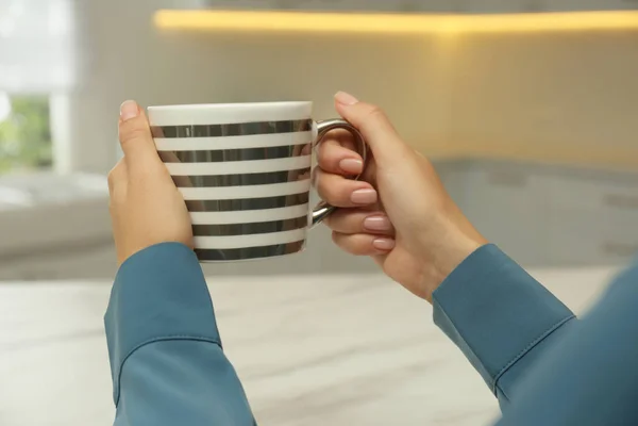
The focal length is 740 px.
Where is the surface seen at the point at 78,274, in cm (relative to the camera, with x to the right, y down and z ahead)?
(-67, 17, 205)

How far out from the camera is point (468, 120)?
3.14m

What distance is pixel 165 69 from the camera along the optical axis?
2.40 meters

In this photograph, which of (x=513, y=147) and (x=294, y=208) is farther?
(x=513, y=147)

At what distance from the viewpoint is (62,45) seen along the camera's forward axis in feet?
7.35

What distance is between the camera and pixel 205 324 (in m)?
0.45

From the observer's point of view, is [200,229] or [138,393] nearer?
[138,393]

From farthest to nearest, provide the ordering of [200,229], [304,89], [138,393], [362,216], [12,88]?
1. [304,89]
2. [12,88]
3. [362,216]
4. [200,229]
5. [138,393]

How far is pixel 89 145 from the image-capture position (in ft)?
7.67

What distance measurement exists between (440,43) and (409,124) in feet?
1.23

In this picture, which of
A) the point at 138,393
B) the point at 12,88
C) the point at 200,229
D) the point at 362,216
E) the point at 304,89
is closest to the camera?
the point at 138,393

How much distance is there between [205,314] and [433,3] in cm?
274

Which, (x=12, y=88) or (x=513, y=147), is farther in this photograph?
(x=513, y=147)

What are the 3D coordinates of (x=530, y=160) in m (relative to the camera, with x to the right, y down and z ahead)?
(0.79, -0.20, 2.77)

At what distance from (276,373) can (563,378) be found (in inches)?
16.5

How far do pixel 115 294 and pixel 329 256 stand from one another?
2.24 m

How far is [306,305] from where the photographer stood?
0.78 m

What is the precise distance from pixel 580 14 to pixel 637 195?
704 millimetres

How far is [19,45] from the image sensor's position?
2191mm

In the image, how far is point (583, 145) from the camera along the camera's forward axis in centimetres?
270

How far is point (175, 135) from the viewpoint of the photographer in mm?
506

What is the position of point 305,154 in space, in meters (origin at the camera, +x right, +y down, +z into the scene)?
(-0.01, -0.04, 0.55)

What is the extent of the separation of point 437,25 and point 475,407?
275 cm
